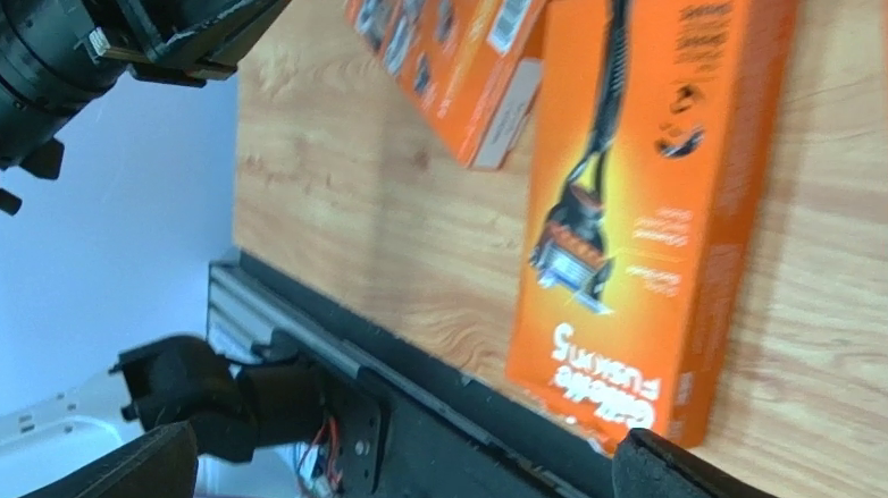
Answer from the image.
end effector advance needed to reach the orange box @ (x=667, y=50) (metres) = 0.176
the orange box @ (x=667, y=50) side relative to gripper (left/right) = right
